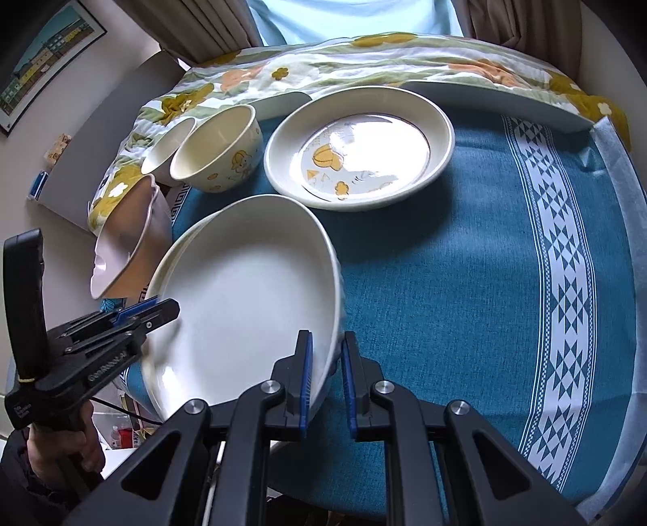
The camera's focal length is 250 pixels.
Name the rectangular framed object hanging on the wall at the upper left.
A framed picture
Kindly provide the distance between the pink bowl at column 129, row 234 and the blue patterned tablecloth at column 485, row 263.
~17 inches.
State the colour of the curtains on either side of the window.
The curtains are brown.
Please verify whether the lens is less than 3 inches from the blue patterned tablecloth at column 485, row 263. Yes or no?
No.
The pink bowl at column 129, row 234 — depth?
~11 inches.
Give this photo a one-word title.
Tableware
